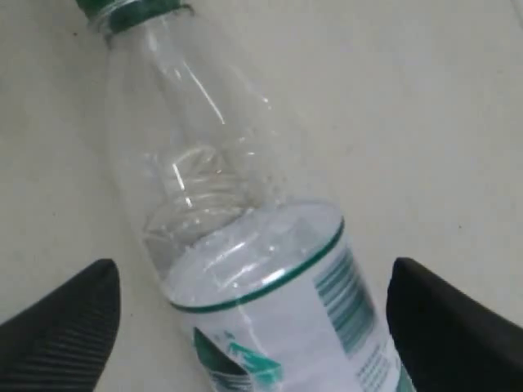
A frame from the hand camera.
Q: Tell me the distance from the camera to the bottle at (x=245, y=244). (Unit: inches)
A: 4.5 in
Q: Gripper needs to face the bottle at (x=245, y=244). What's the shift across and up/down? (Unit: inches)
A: 0.1 in left, then 0.6 in up
